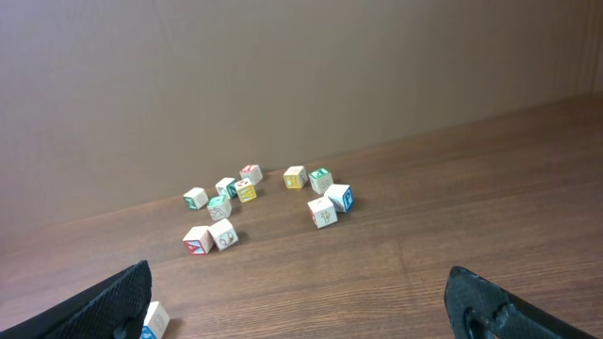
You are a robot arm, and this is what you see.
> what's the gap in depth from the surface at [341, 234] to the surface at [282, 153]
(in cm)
23.2 cm.
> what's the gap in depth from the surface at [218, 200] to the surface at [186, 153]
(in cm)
10.9 cm.
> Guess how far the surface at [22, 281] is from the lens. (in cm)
The depth is 52.4 cm.
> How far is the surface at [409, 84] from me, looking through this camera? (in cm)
Its depth is about 57.2 cm.
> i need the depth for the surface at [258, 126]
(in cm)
That's 61.1 cm.
